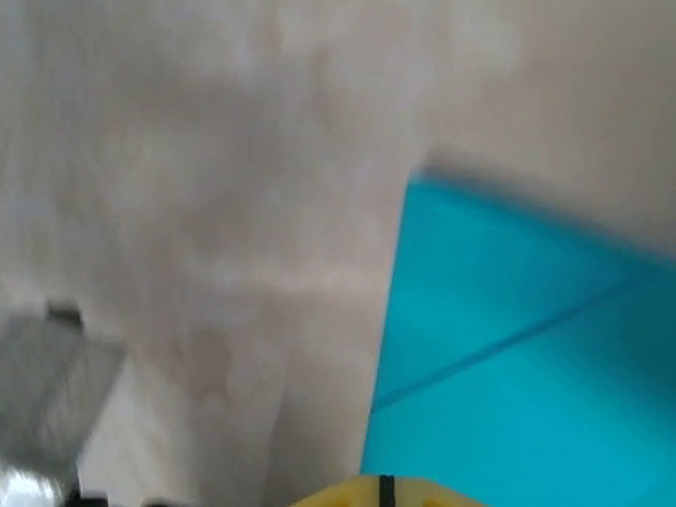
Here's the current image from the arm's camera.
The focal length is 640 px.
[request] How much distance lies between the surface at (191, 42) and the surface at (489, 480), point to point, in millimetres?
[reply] 148
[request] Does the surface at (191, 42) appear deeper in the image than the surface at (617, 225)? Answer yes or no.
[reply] Yes.
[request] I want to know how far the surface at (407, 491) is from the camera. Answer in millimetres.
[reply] 83
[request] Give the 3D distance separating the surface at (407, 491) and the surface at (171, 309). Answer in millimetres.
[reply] 160
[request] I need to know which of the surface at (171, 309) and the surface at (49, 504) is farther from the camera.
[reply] surface at (171, 309)
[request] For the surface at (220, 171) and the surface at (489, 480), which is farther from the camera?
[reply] surface at (220, 171)
